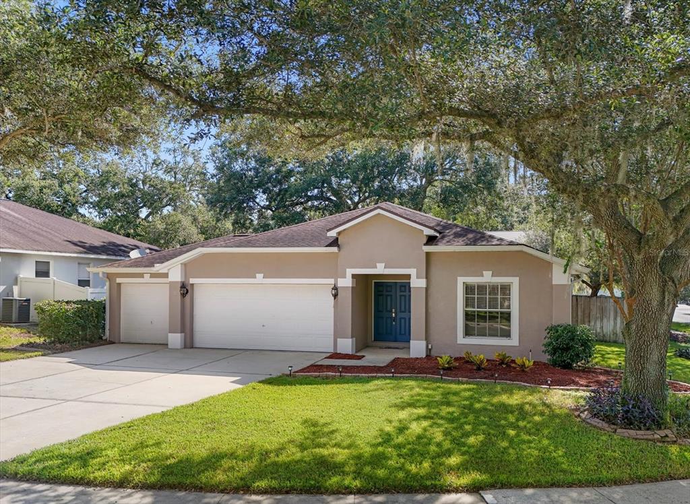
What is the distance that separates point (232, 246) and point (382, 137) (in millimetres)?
7894

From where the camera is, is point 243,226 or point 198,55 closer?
point 198,55

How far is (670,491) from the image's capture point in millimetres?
5352

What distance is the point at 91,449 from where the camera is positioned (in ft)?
21.0

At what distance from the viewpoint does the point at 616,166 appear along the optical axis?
27.1 ft

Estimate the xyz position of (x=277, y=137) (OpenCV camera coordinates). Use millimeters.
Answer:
(-1345, -2291, 10664)

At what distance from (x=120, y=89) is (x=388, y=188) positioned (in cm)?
2102

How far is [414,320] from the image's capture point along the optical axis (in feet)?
46.4

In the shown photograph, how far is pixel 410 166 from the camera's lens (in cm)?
2753

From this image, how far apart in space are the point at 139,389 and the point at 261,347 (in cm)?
590

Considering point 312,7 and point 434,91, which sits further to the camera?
point 434,91

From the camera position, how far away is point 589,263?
1600 centimetres

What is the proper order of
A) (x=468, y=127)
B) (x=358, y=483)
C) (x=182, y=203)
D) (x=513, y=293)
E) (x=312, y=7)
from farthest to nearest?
(x=182, y=203), (x=513, y=293), (x=468, y=127), (x=312, y=7), (x=358, y=483)

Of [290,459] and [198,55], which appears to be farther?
[198,55]

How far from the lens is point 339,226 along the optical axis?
14.7 metres

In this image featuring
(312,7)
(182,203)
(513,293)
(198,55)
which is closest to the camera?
(312,7)

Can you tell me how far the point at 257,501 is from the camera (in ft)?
16.8

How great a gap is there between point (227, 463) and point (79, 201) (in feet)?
110

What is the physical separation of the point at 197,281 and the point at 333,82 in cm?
1009

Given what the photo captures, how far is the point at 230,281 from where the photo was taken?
16.0 m

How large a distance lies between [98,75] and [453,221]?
70.4 ft

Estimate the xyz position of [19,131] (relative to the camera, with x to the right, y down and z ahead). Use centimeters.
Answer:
(-690, -256, 1126)

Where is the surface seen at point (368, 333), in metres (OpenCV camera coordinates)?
(0.71, 2.50, 16.34)
